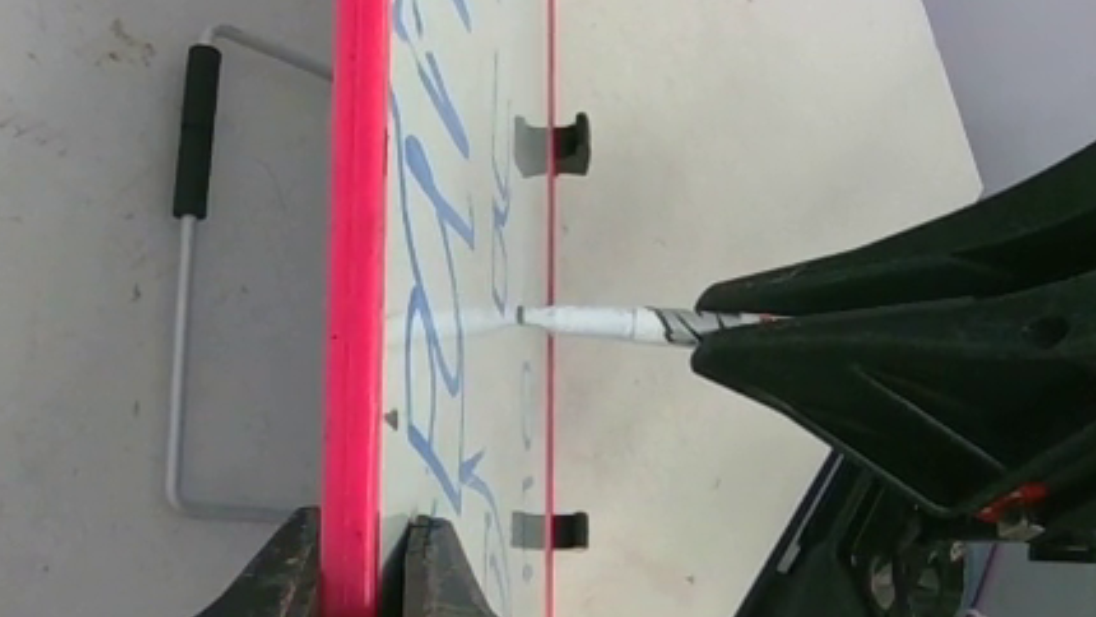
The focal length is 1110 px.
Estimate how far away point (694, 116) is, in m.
0.535
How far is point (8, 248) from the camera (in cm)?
29.8
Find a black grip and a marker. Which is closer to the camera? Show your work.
Black grip: pixel (200, 95), depth ≈ 34.0 cm
Marker: pixel (648, 325), depth ≈ 28.3 cm
Compare the depths: 28.3 < 34.0
Closer: marker
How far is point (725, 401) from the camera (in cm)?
53.6
